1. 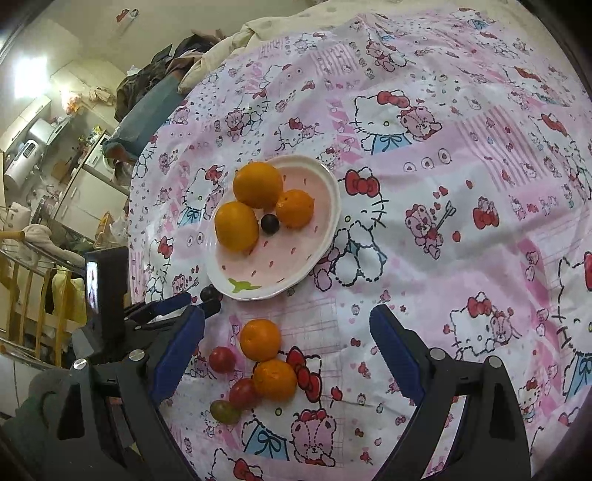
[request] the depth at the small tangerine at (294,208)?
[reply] approximately 24.7 cm
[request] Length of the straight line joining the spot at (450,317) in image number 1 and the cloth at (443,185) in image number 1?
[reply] approximately 12.3 cm
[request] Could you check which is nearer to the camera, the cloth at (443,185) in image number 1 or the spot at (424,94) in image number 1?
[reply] the cloth at (443,185) in image number 1
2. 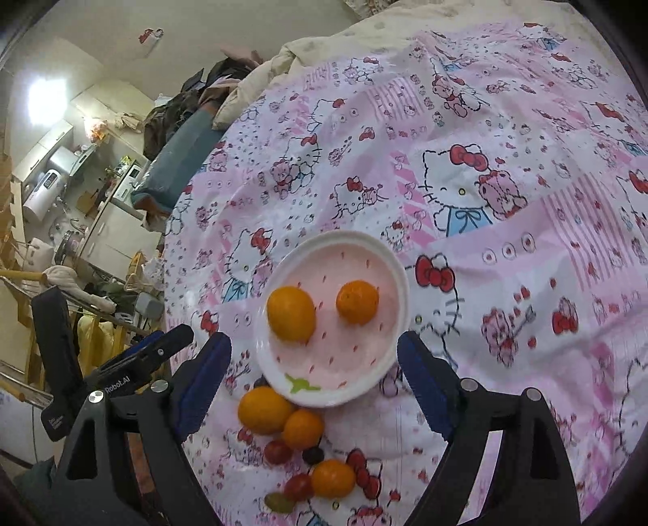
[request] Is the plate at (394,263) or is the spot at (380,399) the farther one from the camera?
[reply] the plate at (394,263)
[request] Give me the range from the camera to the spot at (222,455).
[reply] approximately 25.4 cm
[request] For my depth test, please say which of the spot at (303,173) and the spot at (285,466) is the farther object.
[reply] the spot at (303,173)
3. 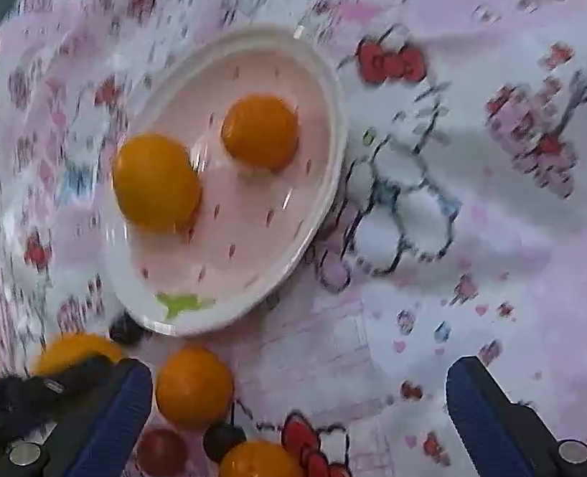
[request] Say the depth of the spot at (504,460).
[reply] approximately 7.4 cm
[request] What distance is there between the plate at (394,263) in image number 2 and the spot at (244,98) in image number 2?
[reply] approximately 78.0 cm
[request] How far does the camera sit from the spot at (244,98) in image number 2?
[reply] approximately 67.0 cm
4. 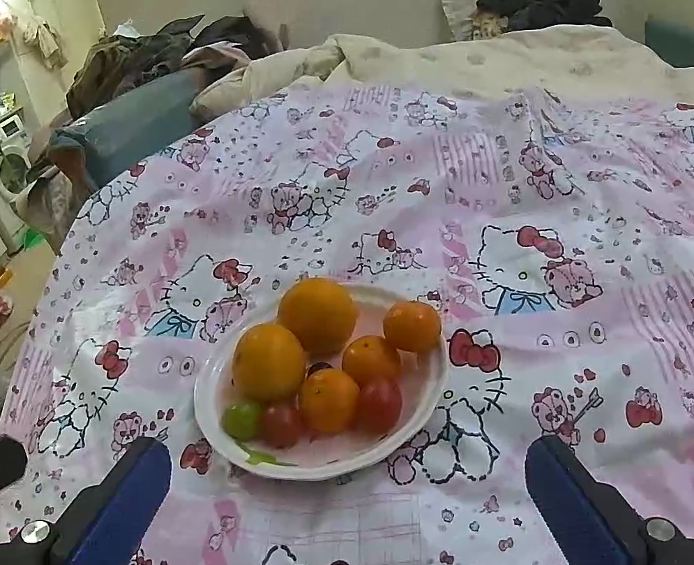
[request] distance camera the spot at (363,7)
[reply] approximately 134.5 cm
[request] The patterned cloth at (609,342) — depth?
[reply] approximately 28.9 cm
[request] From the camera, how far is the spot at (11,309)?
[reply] approximately 157.3 cm
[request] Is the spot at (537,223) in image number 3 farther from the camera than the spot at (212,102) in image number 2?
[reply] no
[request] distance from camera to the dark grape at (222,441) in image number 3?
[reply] approximately 21.4 cm
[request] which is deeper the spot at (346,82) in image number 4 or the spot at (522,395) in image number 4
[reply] the spot at (346,82) in image number 4
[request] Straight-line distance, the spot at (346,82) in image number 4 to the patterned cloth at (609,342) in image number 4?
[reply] approximately 75.5 cm
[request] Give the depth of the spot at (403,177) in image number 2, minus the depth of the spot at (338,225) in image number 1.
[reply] 6.2 cm
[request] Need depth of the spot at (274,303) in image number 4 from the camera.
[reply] approximately 39.6 cm
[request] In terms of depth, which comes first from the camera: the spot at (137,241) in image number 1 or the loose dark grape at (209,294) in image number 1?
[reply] the loose dark grape at (209,294) in image number 1
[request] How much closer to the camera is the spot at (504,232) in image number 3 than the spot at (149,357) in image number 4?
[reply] 19.5 cm
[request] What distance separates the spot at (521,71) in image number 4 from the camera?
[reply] approximately 96.5 cm
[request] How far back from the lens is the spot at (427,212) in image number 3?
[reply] approximately 18.9 cm
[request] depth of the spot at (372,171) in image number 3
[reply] approximately 20.9 cm
